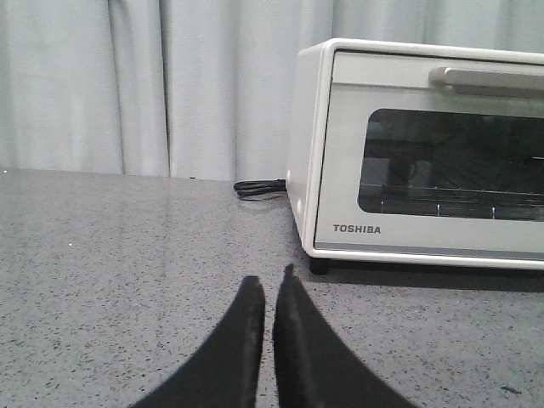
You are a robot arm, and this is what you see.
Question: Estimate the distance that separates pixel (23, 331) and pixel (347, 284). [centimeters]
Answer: 24.6 centimeters.

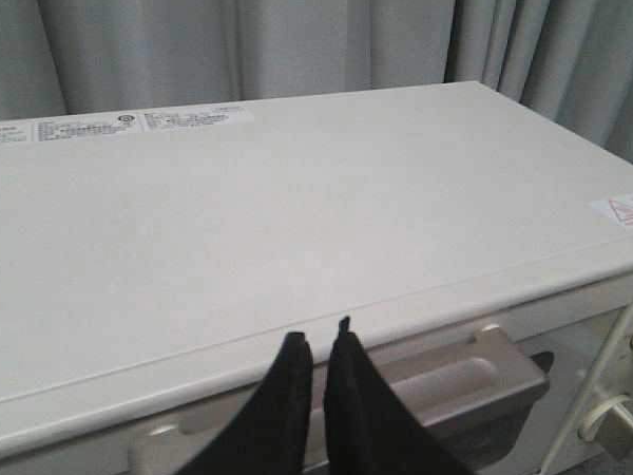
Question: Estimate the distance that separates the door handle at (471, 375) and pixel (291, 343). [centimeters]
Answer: 9.4 centimeters.

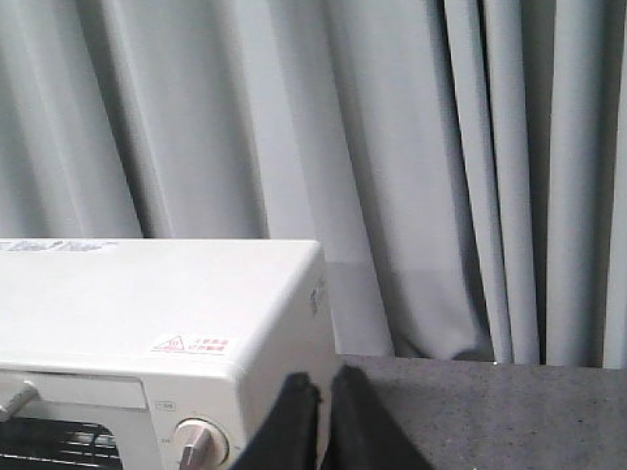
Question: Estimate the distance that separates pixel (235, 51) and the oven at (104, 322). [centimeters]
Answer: 34.6 centimeters.

